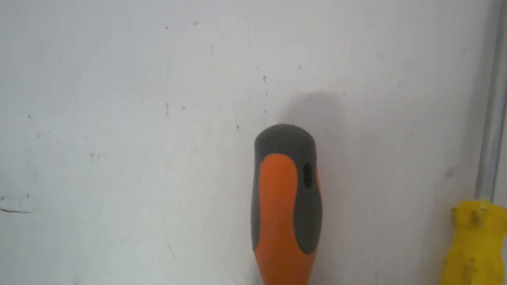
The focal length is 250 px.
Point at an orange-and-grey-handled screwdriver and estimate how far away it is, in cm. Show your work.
Position in the image: (285, 190)
Opposite edges: (254, 253), (314, 256)
Size in the image = √((314 − 254)² + (256 − 253)²) = 60 px
Real size ≈ 2.1 cm
Depth = focal length × real size ÷ size in the image = 250 × 2.1 ÷ 60 = 8.8 cm
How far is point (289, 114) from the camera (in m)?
0.11
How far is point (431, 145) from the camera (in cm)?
9.6
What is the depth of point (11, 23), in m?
0.14
